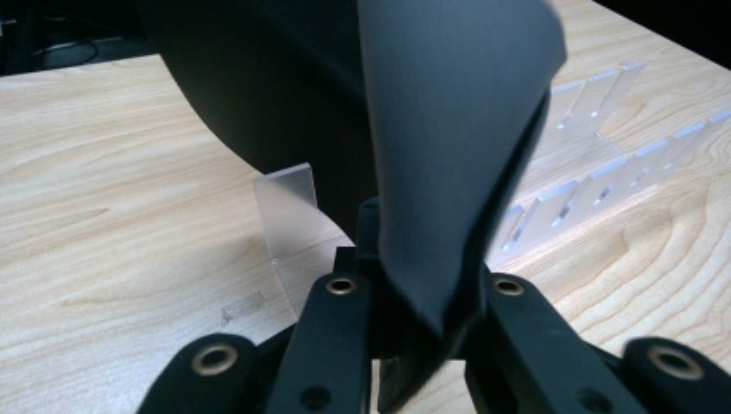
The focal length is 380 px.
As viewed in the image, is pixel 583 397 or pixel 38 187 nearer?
pixel 583 397

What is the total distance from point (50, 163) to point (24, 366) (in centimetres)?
15.8

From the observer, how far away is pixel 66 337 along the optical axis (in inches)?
7.16

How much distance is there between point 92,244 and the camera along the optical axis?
0.229 meters

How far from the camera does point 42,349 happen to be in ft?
0.570

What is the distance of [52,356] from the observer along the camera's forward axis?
0.174 metres

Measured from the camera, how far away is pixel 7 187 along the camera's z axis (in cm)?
23.2

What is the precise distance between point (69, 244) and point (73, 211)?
0.031 meters

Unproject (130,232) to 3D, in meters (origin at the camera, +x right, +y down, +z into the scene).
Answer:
(-0.160, 0.017, 0.253)

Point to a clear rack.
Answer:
(595,163)

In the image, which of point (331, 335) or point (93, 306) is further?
point (93, 306)

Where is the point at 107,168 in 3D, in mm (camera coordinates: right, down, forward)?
(-200, -30, 288)

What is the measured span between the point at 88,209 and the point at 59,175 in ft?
0.124

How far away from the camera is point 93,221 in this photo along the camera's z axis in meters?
0.243

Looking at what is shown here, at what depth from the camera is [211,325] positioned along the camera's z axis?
22.8cm

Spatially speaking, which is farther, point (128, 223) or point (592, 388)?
point (128, 223)

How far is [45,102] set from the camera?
0.306 metres

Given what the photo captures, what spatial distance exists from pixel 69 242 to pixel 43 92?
0.584 feet
